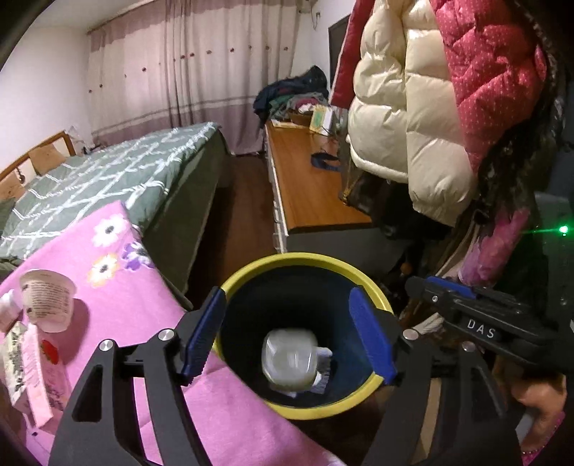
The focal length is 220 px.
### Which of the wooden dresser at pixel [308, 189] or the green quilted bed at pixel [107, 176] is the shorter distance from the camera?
The wooden dresser

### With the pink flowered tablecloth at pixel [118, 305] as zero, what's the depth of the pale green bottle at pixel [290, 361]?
0.4 feet

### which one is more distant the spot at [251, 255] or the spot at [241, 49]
The spot at [241, 49]

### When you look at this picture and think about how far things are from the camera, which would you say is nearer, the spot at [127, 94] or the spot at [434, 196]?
The spot at [434, 196]

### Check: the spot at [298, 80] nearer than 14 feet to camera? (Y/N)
Y

